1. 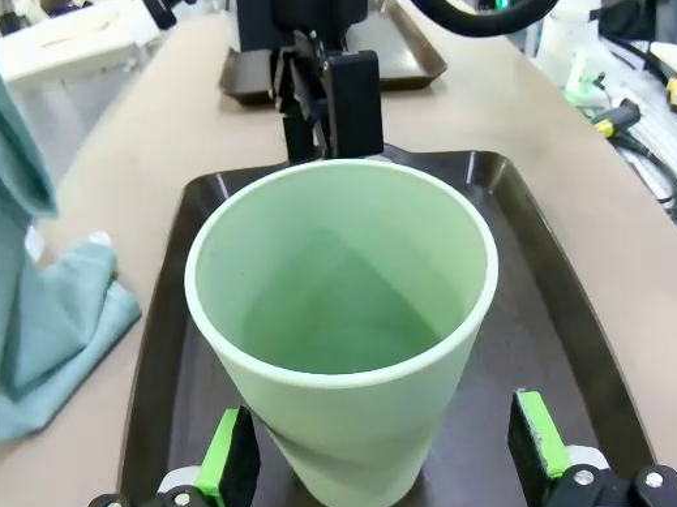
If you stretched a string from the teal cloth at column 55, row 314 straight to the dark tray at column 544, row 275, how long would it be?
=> about 34.1 centimeters
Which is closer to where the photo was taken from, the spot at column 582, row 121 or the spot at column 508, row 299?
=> the spot at column 508, row 299
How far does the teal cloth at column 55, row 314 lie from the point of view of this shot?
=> about 27.7 centimeters
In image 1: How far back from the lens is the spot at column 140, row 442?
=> about 23.3 centimeters
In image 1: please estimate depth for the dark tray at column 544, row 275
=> about 31.4 centimeters
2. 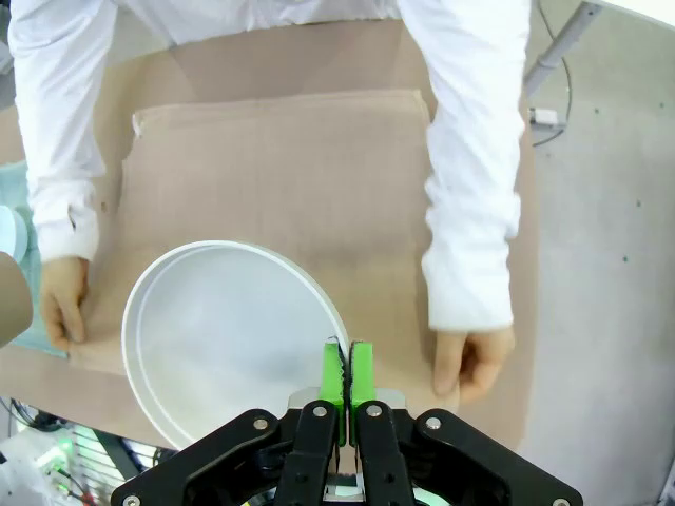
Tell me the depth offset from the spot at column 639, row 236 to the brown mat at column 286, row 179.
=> about -55.1 centimeters
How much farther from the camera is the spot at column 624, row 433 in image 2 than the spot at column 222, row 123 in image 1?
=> 52.5 centimeters
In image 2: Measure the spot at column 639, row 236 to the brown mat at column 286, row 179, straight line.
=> about 125.5 centimeters
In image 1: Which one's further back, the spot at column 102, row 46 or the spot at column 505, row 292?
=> the spot at column 102, row 46
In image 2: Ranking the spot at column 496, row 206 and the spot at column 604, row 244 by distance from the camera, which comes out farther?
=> the spot at column 604, row 244
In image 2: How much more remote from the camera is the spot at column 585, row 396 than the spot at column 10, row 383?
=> about 43.9 centimeters
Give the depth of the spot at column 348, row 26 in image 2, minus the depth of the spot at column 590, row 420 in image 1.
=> 20.6 centimeters
